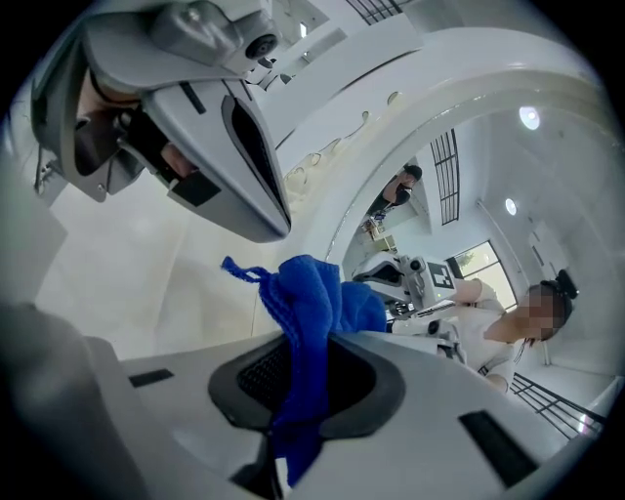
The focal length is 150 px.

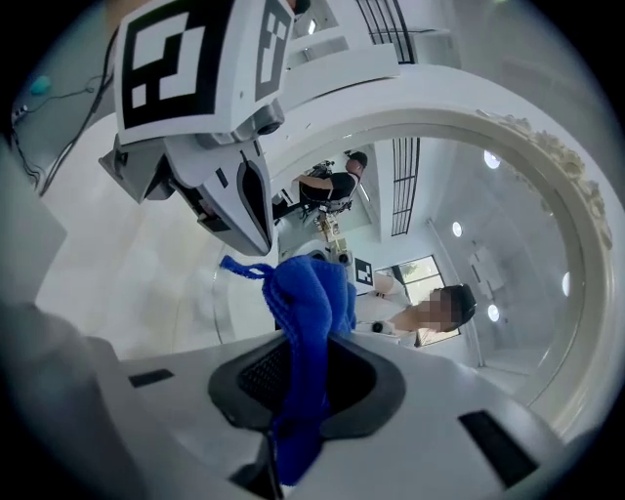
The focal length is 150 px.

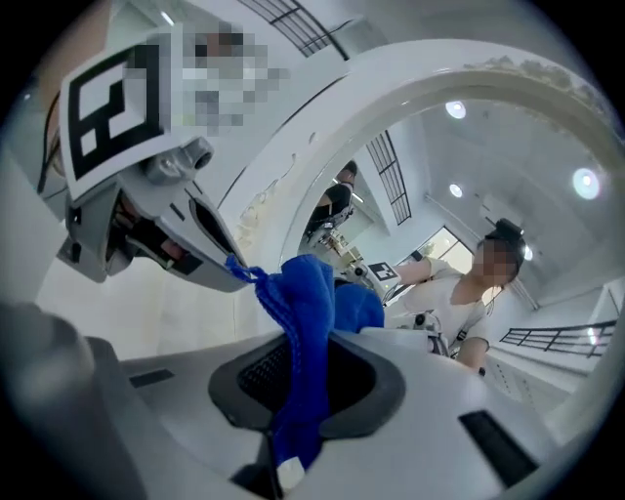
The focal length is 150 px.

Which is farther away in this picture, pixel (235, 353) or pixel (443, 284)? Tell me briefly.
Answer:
Pixel (443, 284) is the more distant one.
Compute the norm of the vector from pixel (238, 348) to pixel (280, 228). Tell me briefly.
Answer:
Around 7.6 inches.
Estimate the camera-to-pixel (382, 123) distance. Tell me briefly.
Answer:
The camera is 8.3 inches from pixel (382, 123).
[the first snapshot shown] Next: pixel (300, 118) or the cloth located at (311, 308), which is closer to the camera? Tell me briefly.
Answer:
The cloth located at (311, 308) is closest.
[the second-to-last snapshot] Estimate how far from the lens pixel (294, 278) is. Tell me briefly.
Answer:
Estimated at 3.7 inches.
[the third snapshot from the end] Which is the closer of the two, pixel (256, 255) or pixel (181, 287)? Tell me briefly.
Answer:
Pixel (181, 287) is closer.
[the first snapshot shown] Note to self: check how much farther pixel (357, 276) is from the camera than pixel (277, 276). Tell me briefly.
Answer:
3.8 inches, approximately.
